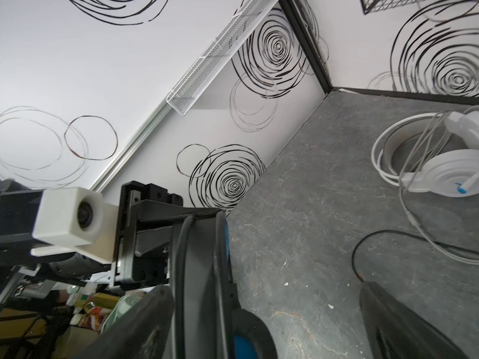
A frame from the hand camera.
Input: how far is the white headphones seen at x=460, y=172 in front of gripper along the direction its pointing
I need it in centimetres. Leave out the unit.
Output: 22.6
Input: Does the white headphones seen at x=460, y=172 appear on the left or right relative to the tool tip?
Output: right
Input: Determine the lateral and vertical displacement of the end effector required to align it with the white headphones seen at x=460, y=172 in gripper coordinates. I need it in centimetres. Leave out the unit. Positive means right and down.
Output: [31.7, 5.0]
